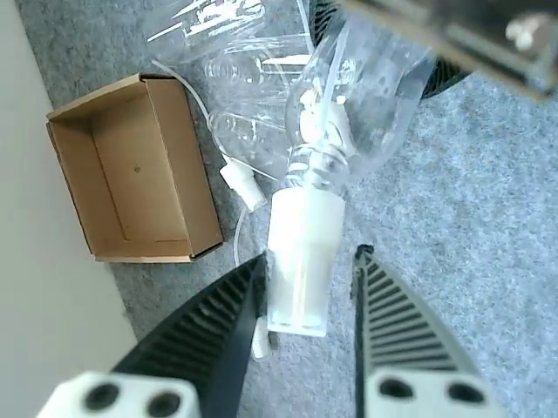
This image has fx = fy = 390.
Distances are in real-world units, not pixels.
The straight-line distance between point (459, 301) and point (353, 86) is 0.188 meters.
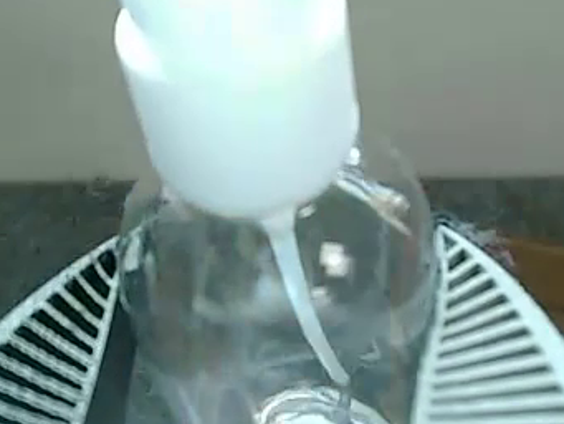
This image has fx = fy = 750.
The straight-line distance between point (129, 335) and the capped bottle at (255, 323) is 0.022 meters.
